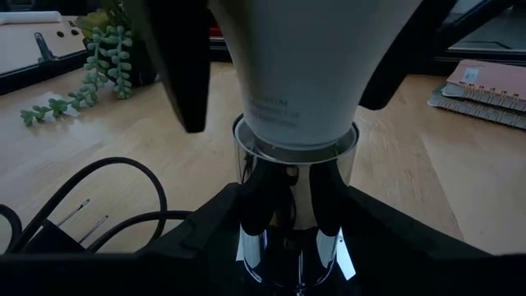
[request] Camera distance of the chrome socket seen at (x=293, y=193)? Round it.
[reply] 8 cm.
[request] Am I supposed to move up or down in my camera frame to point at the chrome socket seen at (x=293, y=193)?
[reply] Up.
